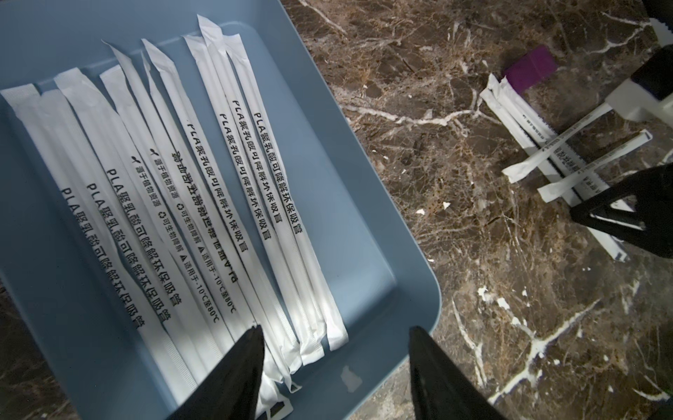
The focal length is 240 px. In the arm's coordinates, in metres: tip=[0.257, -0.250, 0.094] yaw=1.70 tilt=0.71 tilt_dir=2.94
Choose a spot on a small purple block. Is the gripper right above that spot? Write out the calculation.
Small purple block: at (536, 66)
Spot straight below the gripper: (303, 302)
Error right in the picture ≈ 0.227 m
Error up in the picture ≈ 0.202 m
Picture right, in the arm's axes = (cos(yaw), sin(yaw)) = (cos(1.70), sin(1.70)) = (-0.129, 0.992)
Picture up, in the arm's axes = (-sin(yaw), cos(yaw)) = (-0.992, -0.129)
Move = error right × picture right + error up × picture up = 0.227 × (-0.129, 0.992) + 0.202 × (-0.992, -0.129) = (-0.230, 0.199) m
New position = tip + move = (0.257, -0.250) + (-0.230, 0.199) = (0.027, -0.051) m
Length of the move = √((-0.230)² + 0.199²) = 0.304 m
Lined up (within 0.02 m)? 0.304 ≥ 0.02, so no
